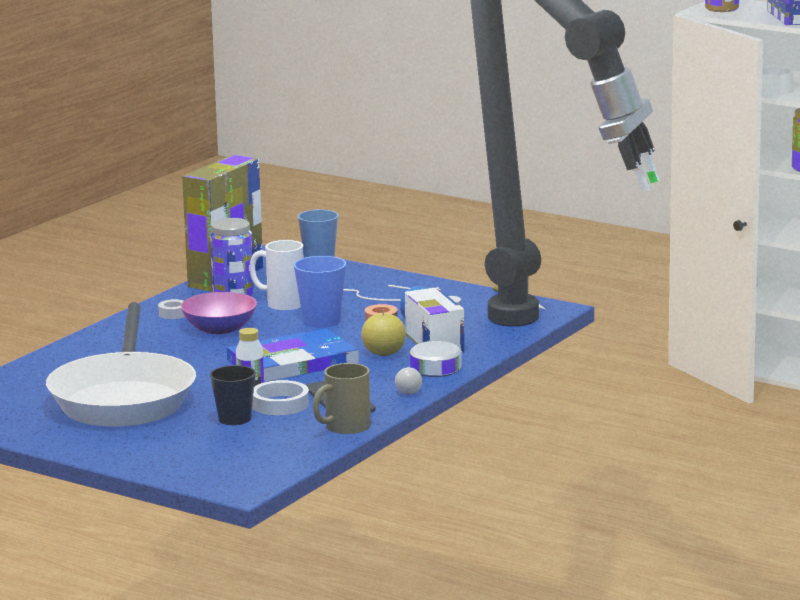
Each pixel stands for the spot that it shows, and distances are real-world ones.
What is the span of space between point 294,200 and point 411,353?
3.61 metres

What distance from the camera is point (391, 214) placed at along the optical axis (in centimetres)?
767.2

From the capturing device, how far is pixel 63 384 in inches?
164.35

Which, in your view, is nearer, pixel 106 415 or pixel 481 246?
pixel 106 415

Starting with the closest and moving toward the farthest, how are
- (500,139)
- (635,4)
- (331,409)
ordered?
(331,409)
(500,139)
(635,4)

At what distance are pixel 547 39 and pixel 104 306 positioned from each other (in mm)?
1550

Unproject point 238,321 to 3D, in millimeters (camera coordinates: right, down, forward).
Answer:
(-278, 37, 4425)

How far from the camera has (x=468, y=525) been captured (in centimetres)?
553.9

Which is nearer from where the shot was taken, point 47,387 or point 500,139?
point 47,387

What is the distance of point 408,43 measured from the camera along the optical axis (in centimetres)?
776.6

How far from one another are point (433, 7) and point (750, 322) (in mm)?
1969

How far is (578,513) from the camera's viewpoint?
5587 mm

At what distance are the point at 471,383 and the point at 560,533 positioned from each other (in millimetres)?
1335

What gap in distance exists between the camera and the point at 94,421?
4.06 meters

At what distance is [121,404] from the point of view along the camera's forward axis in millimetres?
4025

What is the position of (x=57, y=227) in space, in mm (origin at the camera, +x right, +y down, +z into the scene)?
(-1015, -215, 7617)

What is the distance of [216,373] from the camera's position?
4070 mm

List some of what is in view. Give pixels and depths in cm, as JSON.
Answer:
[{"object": "bowl", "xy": [219, 311], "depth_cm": 452.0}]
